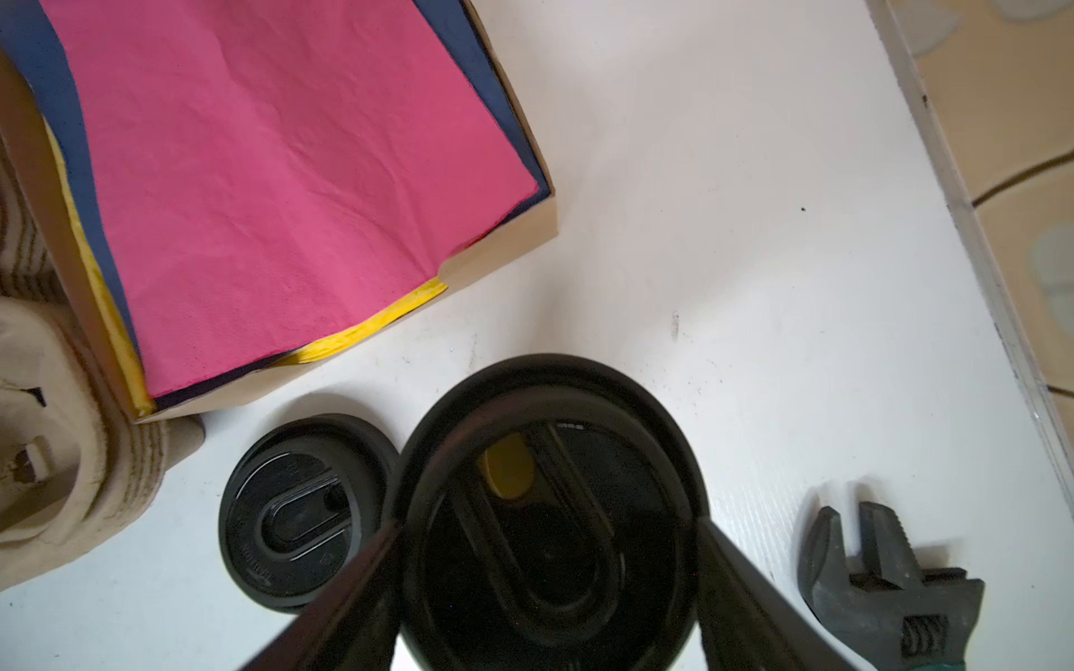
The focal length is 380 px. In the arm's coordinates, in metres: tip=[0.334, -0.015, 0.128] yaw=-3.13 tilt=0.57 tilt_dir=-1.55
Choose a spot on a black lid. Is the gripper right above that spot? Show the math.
Black lid: at (304, 492)
Spot straight below the gripper: (545, 450)
Gap right in the image ≈ -0.122 m
Gap up in the image ≈ -0.016 m
Image right, in the arm's axes = (cos(yaw), sin(yaw)) = (cos(-3.13), sin(-3.13)) = (-1.000, -0.012)
Image up, in the arm's axes = (-sin(yaw), cos(yaw)) = (0.012, -1.000)
Move = gap right * image right + gap up * image up = -0.122 * (-1.000, -0.012) + (-0.016) * (0.012, -1.000) = (0.122, 0.017) m
Goal = tip + move = (0.334, -0.015) + (0.122, 0.017) = (0.456, 0.002) m
Distance to move = sqrt(0.122^2 + 0.017^2) = 0.123 m
Lined up (within 0.02 m)? 0.123 >= 0.02, so no
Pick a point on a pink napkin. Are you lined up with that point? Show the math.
Pink napkin: at (304, 155)
Spot straight below the gripper: (545, 450)
Gap right in the image ≈ -0.108 m
Gap up in the image ≈ 0.131 m
Image right, in the arm's axes = (cos(yaw), sin(yaw)) = (cos(-3.13), sin(-3.13)) = (-1.000, -0.012)
Image up, in the arm's axes = (-sin(yaw), cos(yaw)) = (0.012, -1.000)
Move = gap right * image right + gap up * image up = -0.108 * (-1.000, -0.012) + 0.131 * (0.012, -1.000) = (0.110, -0.130) m
Goal = tip + move = (0.334, -0.015) + (0.110, -0.130) = (0.444, -0.145) m
Distance to move = sqrt(0.110^2 + (-0.130)^2) = 0.170 m
Lined up (within 0.02 m)? 0.170 >= 0.02, so no
